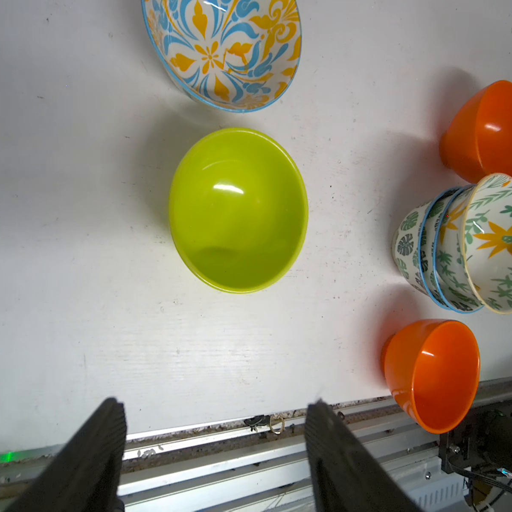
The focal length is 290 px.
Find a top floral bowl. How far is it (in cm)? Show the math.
Location: (227, 45)
Endpoints: (159, 56), (299, 56)
Span in the image = 299 - 159 = 140 px
Actual span: about 11.1 cm
Depth = focal length * actual span / span in the image = 290 * 11.1 / 140 = 23.0 cm
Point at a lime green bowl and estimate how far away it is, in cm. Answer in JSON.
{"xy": [238, 203], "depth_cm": 25.3}
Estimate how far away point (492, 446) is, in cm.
39.0
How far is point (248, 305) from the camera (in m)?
0.277
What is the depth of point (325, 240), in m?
0.306
